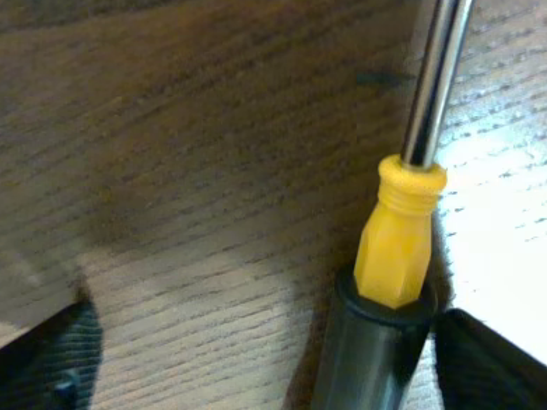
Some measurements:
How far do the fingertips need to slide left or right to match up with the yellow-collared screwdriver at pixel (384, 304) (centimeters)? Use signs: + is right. +2.0
